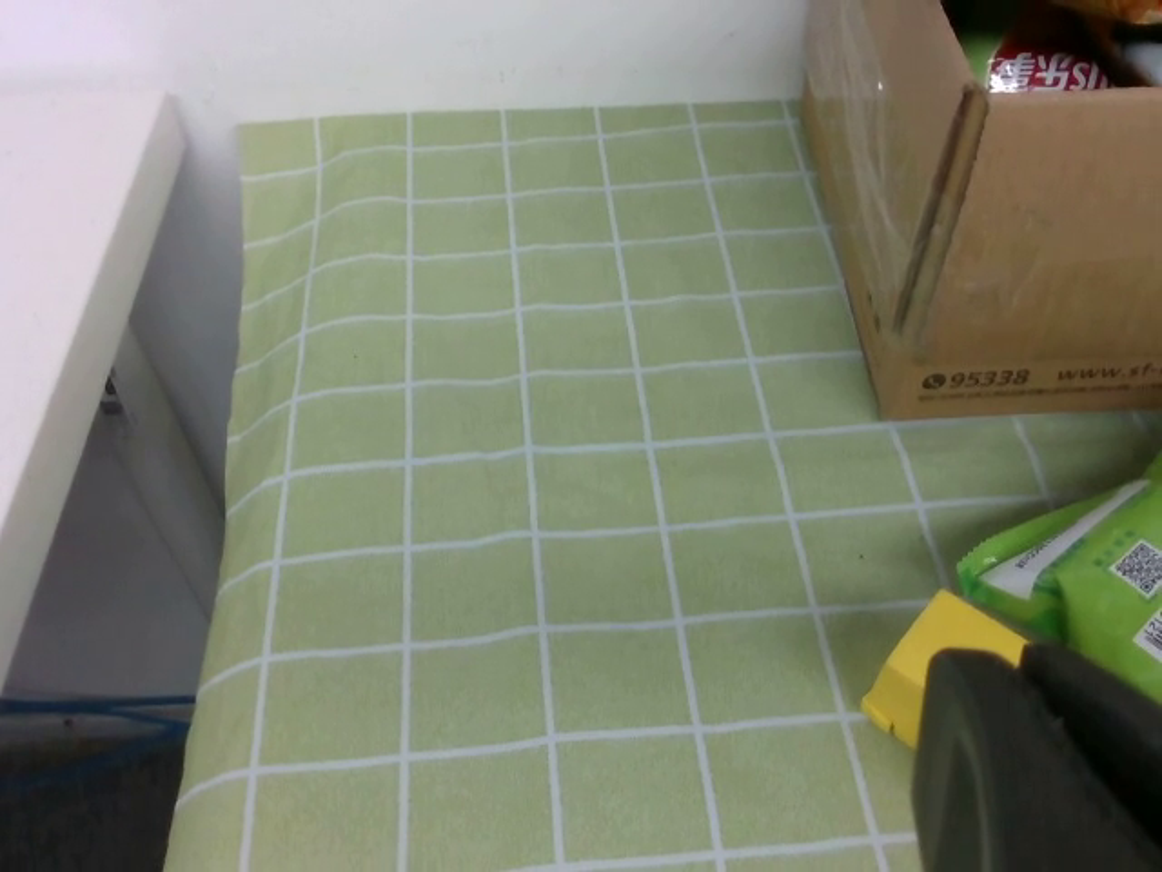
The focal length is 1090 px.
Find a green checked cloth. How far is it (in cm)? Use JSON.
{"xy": [547, 456], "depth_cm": 44.9}
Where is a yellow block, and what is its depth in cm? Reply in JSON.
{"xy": [937, 627], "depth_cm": 35.4}
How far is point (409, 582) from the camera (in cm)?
41.2
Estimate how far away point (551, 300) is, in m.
0.509
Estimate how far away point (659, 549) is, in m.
0.419
